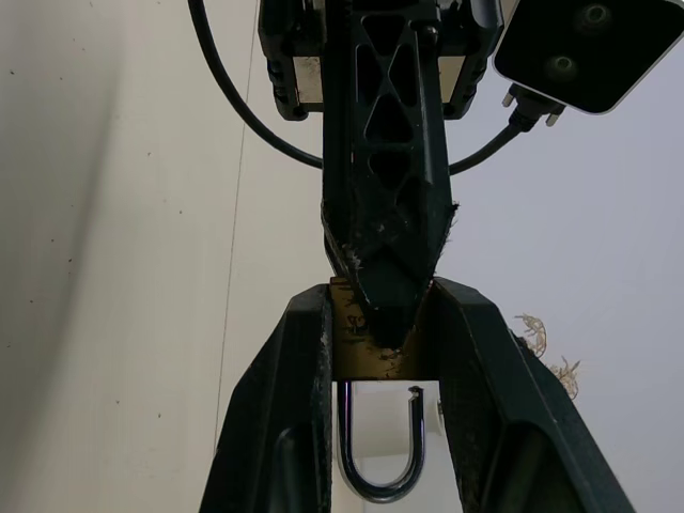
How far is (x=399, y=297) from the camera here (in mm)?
82

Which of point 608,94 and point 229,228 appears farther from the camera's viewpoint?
point 229,228

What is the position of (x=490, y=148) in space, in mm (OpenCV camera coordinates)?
(66, -46, 179)

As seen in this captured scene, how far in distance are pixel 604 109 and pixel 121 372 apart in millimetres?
231

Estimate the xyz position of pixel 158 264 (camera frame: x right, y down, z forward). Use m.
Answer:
(-0.106, 0.005, 0.252)

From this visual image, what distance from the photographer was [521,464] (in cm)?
6.0

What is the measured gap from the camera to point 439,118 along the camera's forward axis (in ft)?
0.284

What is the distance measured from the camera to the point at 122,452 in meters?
0.203

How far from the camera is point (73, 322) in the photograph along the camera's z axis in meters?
0.189

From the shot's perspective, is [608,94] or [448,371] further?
[608,94]

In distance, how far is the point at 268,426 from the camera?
61 millimetres

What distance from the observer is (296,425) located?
0.061 metres

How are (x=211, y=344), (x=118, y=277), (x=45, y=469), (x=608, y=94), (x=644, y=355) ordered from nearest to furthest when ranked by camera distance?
(x=608, y=94) → (x=45, y=469) → (x=118, y=277) → (x=211, y=344) → (x=644, y=355)

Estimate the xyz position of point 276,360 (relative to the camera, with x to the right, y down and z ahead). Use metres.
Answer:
(-0.010, 0.017, 0.069)

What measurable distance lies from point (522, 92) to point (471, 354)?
116 mm

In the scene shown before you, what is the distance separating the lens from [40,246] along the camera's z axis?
180 millimetres

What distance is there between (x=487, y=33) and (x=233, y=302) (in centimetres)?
27.3

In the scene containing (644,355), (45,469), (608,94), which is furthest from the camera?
(644,355)

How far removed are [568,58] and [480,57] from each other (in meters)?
0.039

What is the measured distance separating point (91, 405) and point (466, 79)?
202 mm

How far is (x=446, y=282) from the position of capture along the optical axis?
0.301 ft

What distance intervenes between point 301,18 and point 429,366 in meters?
0.083

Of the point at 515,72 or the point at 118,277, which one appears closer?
the point at 515,72
